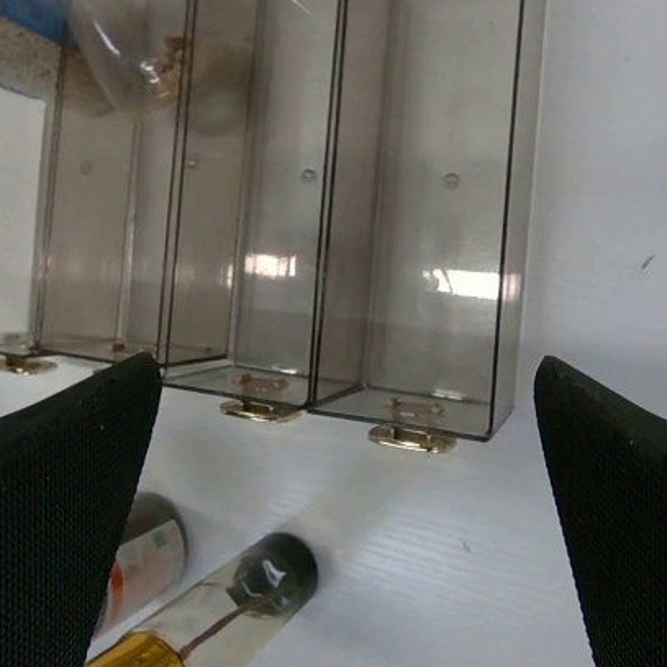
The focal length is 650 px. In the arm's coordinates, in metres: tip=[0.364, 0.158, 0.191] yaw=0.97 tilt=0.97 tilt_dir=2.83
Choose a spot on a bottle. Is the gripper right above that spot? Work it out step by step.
Bottle: at (123, 4)
Going straight down, the gripper lands at: (497, 339)
Gap right in the image ≈ -0.226 m
Gap up in the image ≈ 0.200 m
Image right, in the arm's axes = (cos(yaw), sin(yaw)) = (cos(0.97), sin(0.97)) = (0.565, 0.825)
Image up, in the arm's axes = (-sin(yaw), cos(yaw)) = (-0.825, 0.565)
Move = gap right * image right + gap up * image up = -0.226 * (0.565, 0.825) + 0.200 * (-0.825, 0.565) = (-0.293, -0.073) m
Target = tip + move = (0.364, 0.158) + (-0.293, -0.073) = (0.071, 0.085) m
Distance to move = sqrt((-0.293)^2 + (-0.073)^2) = 0.302 m
Lined up (within 0.02 m)? 0.302 >= 0.02, so no
